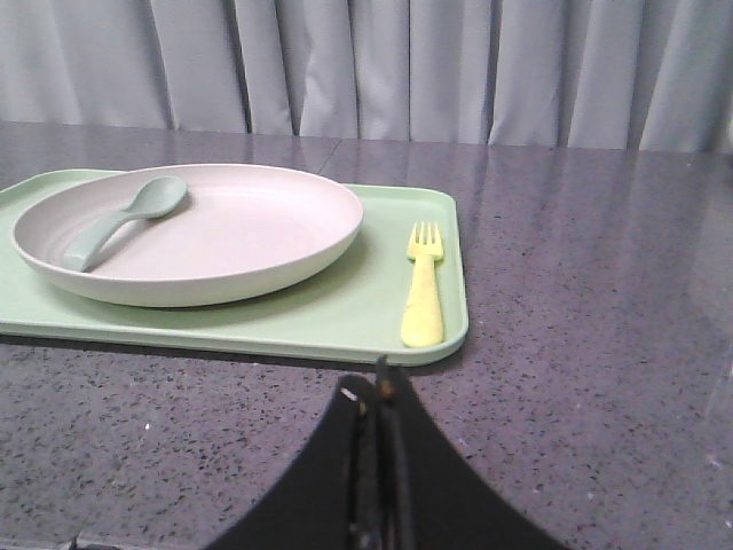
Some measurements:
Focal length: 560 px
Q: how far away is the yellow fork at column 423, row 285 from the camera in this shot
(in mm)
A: 344
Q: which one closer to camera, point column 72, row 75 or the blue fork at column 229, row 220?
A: not in the image
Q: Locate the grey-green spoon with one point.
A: column 120, row 217
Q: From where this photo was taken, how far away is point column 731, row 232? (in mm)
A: 459
